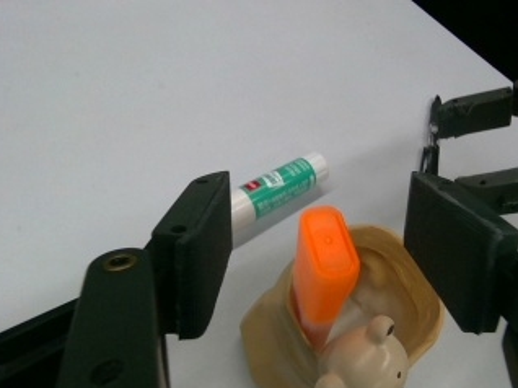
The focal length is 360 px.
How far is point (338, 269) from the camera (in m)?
0.10
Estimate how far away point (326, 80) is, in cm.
36.4
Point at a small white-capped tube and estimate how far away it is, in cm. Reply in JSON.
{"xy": [282, 183], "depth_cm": 24.2}
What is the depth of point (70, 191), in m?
0.23
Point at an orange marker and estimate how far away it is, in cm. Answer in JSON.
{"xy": [326, 261], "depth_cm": 9.9}
